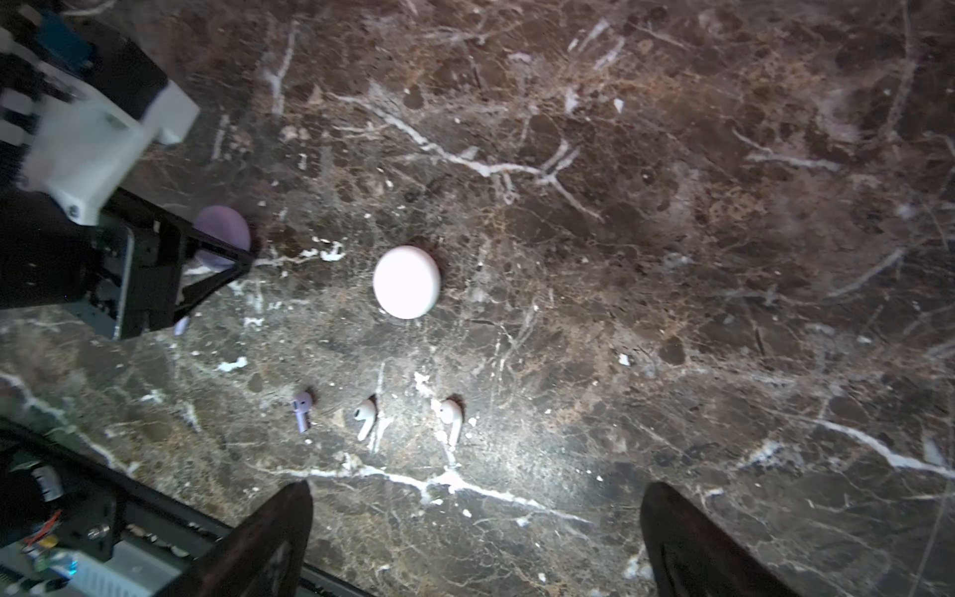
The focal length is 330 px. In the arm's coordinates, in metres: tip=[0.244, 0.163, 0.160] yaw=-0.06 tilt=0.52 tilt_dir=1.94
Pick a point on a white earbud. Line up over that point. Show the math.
White earbud: at (366, 411)
Where the gripper would land: (523, 382)
Error right in the image ≈ -0.125 m
Error up in the image ≈ -0.029 m
Image right, in the arm's axes = (cos(yaw), sin(yaw)) = (cos(-0.06), sin(-0.06)) = (0.998, -0.060)
Image up, in the arm's axes = (-sin(yaw), cos(yaw)) = (0.060, 0.998)
Move = error right * image right + error up * image up = -0.125 * (0.998, -0.060) + (-0.029) * (0.060, 0.998) = (-0.126, -0.021) m
Goal = tip + move = (0.244, 0.163) + (-0.126, -0.021) = (0.118, 0.142) m
Distance to move = sqrt((-0.126)^2 + (-0.021)^2) = 0.128 m
Lined up before the move (within 0.02 m)? 0.128 >= 0.02, so no
